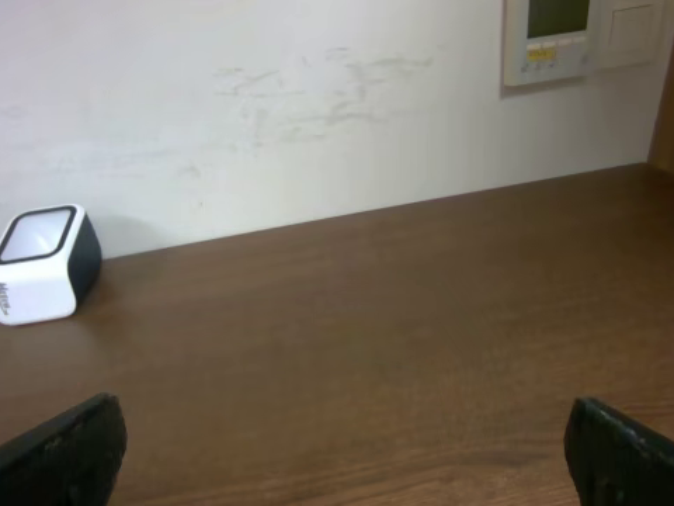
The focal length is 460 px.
<question>How far is the surface at 600,231 from where the picture was taken?</question>
<answer>I'd estimate 51.5 centimeters.</answer>
<question>what depth is the surface at 478,354 at</question>
<answer>I'd say 36.2 centimeters.</answer>
<question>Along the camera's optical axis, how much farther is the surface at 650,135 than the surface at 97,443?</question>
<answer>That's about 57.8 centimeters.</answer>
<question>the surface at 111,319 vs the surface at 589,28, which is further away</question>
<answer>The surface at 589,28 sits farther back.</answer>
